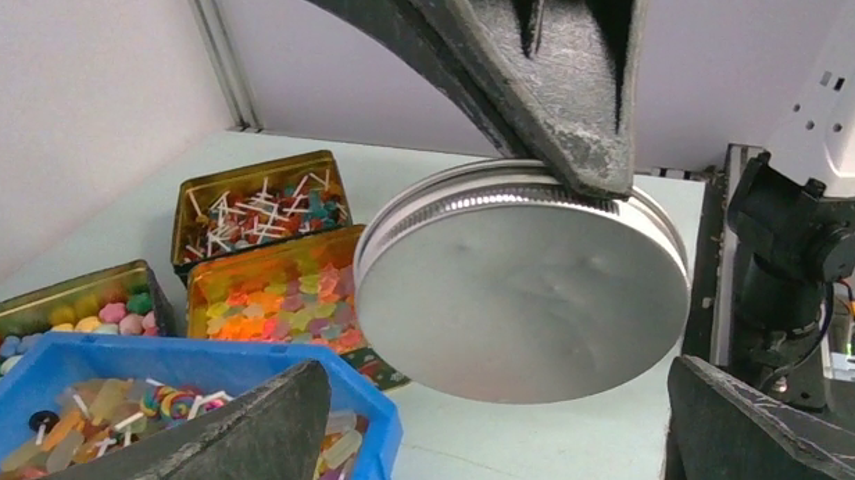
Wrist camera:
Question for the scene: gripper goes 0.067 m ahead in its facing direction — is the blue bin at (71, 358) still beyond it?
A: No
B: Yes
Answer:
B
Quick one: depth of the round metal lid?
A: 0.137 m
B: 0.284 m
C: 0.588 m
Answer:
A
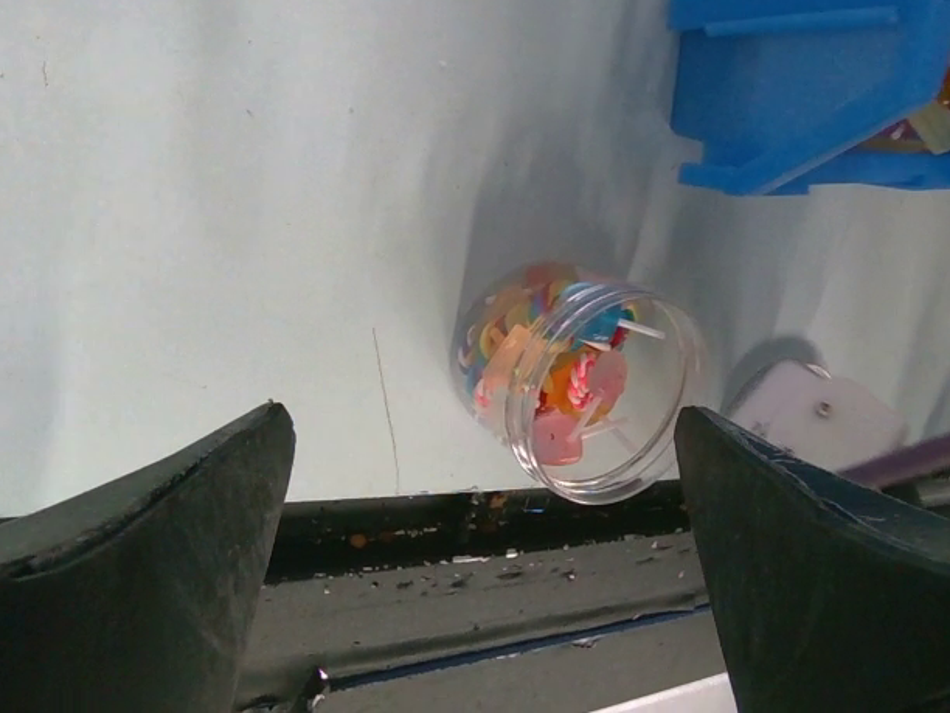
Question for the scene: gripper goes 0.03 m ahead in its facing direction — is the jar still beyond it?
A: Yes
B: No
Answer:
A
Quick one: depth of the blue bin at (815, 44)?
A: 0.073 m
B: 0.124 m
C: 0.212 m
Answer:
C
